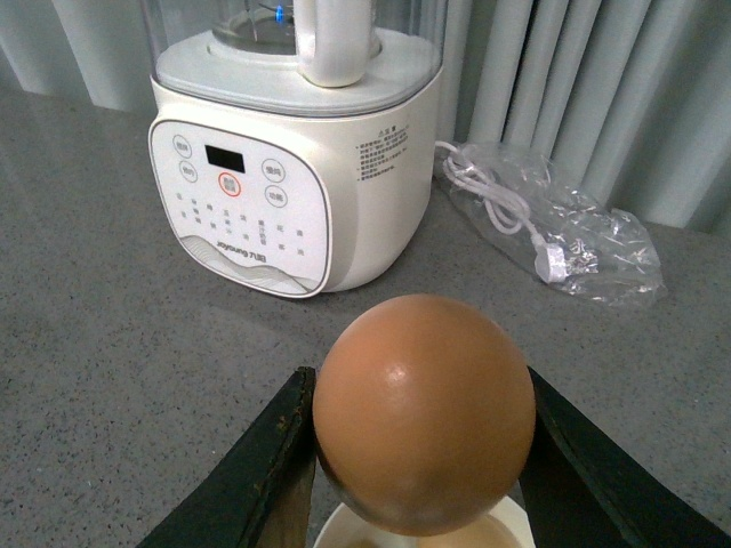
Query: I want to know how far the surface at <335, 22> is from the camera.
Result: about 0.25 metres
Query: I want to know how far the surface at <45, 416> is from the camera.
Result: about 0.30 metres
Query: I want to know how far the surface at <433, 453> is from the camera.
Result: about 0.07 metres
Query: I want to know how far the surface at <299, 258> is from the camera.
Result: about 0.33 metres
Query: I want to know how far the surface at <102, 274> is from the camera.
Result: about 0.41 metres
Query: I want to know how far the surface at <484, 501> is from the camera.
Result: about 0.07 metres
